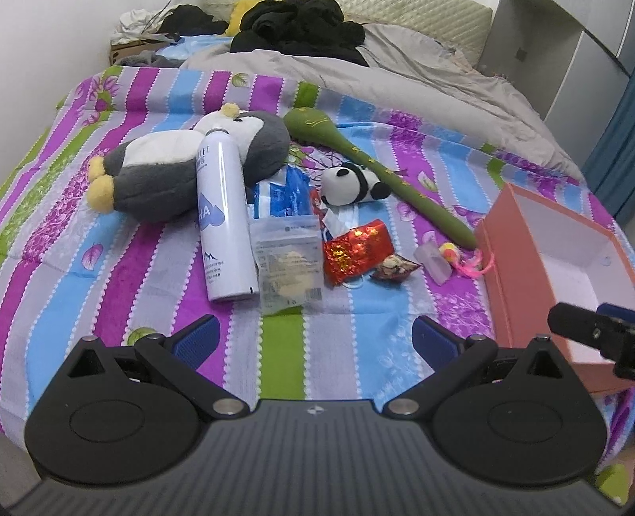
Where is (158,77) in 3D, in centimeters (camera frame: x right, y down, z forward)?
(-38.5, -42.0, 55.7)

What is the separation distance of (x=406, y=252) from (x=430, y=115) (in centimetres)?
40.2

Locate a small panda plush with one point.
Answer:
[353, 184]

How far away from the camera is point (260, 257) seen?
0.33 m

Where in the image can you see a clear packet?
(287, 261)

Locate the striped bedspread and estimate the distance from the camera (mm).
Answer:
[301,357], 297 mm

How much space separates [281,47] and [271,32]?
78mm

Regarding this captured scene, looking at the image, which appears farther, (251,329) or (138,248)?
(138,248)

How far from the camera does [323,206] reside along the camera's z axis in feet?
1.42

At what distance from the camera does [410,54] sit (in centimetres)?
85.2

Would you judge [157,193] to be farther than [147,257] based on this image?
No

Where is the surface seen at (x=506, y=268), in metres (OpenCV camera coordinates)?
(0.267, 0.026, 0.358)

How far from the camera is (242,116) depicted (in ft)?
1.36

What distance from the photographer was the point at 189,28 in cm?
118.8

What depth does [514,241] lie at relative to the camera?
35.0cm

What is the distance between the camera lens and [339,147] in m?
0.53

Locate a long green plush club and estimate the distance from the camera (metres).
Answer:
[380, 170], 0.499 metres

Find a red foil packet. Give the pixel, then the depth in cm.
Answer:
(357, 252), 37.0 cm

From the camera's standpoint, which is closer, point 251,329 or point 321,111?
point 251,329

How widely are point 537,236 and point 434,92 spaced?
447 millimetres

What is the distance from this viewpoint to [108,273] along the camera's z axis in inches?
12.26

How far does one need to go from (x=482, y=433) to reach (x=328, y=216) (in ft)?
1.14

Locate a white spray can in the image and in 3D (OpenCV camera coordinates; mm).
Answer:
[224, 218], at (-101, -34, 314)
